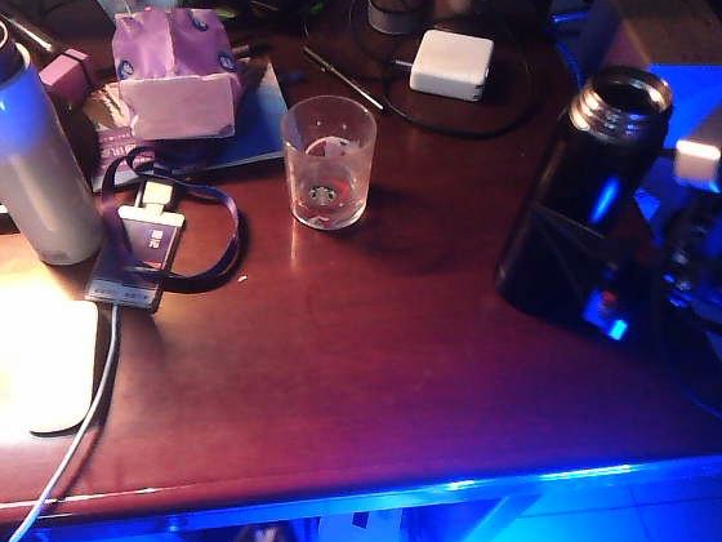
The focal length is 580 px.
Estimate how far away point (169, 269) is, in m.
0.513
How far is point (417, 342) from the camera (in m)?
0.476
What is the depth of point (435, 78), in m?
0.629
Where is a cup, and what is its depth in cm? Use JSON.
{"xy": [328, 132], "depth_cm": 51.9}
